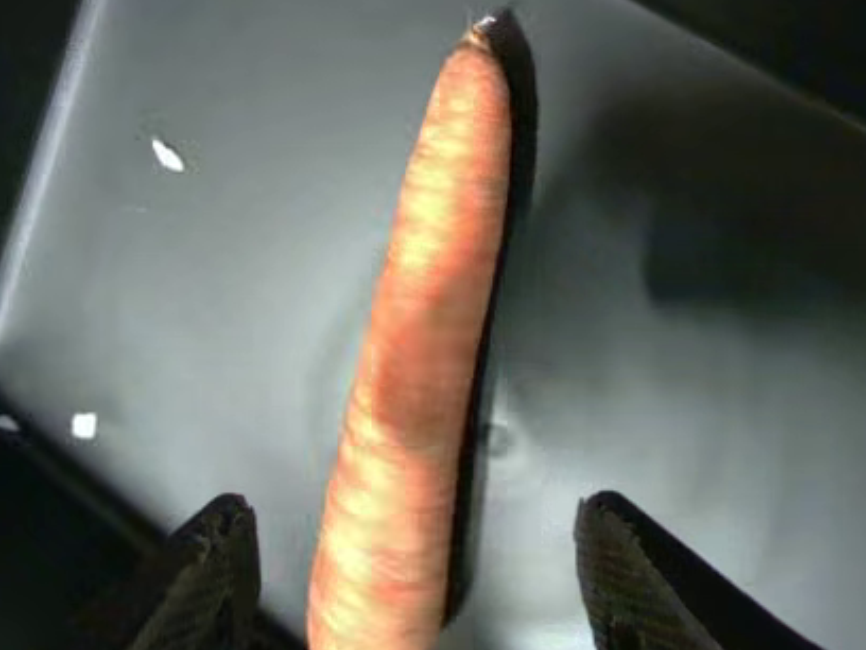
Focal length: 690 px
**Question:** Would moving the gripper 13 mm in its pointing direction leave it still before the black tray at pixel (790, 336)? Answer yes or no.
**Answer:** Yes

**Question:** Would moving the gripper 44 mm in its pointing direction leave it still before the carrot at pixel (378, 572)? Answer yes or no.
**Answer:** No

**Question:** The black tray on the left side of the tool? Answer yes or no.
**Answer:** No

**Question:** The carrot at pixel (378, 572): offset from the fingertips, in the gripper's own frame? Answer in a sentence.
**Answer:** It's 5 mm to the left, 35 mm down and 23 mm forward in the gripper's frame.

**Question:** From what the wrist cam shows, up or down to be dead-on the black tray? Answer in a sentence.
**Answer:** To aim directly at the black tray, the end effector must shift, in its own camera frame, up.

